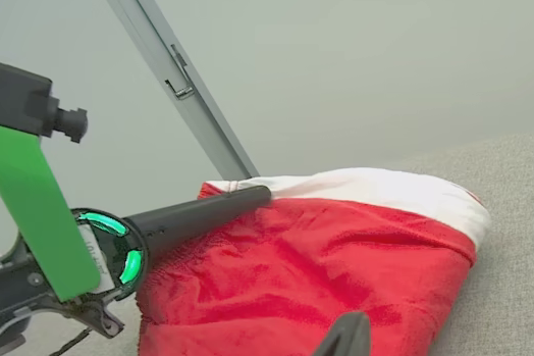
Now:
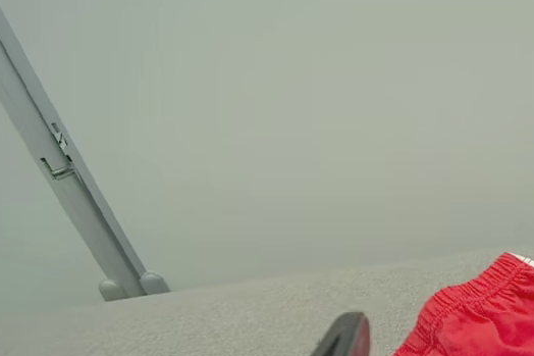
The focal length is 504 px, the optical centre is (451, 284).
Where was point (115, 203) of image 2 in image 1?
[232, 118]
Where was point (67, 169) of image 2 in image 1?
[188, 90]
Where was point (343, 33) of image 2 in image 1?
out of view
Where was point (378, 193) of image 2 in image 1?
[477, 82]
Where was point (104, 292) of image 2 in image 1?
hidden
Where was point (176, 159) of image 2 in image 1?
[283, 68]
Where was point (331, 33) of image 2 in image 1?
out of view
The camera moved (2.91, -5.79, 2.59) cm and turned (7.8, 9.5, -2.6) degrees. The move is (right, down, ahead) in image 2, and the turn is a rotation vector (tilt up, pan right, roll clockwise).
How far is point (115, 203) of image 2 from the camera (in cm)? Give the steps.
Same point in image 1: (232, 118)
Lens distortion: small
Without the rotation = (232, 118) rotated by (-7.8, -9.5, 2.6) degrees = (142, 168)
Shift in y = 168 - 203 = -35 px
Pixels from centre = 168 - 284 = -116 px
Depth = (focal length * move down - pixels from centre * move ahead) / shift = (504 * (-5.79) - (-116) * 2.59) / (-35) = (-2918.16 - (-300.44)) / (-35) = -2617.72 / (-35) = 74.8 cm
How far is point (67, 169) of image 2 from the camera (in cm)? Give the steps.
Same point in image 1: (188, 90)
Lens distortion: too large to triangulate
Estimated depth ≈ 72.5 cm
